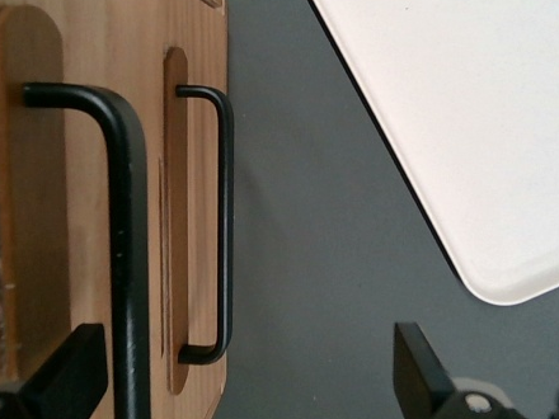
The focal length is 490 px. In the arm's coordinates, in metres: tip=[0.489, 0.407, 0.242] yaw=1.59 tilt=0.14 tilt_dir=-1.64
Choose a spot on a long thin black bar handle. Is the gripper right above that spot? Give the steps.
Long thin black bar handle: pixel (109, 109)
Going straight down, the gripper lands at: (309, 191)
Gap right in the image: about -0.031 m
Gap up in the image: about 0.072 m
Image right, in the arm's axes = (cos(yaw), sin(yaw)) = (cos(1.59), sin(1.59)) = (-0.019, 1.000)
Image up, in the arm's axes = (-sin(yaw), cos(yaw)) = (-1.000, -0.019)
Move = gap right * image right + gap up * image up = -0.031 * (-0.019, 1.000) + 0.072 * (-1.000, -0.019) = (-0.071, -0.032) m
New position = tip + move = (0.489, 0.407) + (-0.071, -0.032) = (0.418, 0.375) m
Distance to move = sqrt((-0.071)^2 + (-0.032)^2) = 0.078 m
Lined up (within 0.02 m)? 0.078 >= 0.02, so no
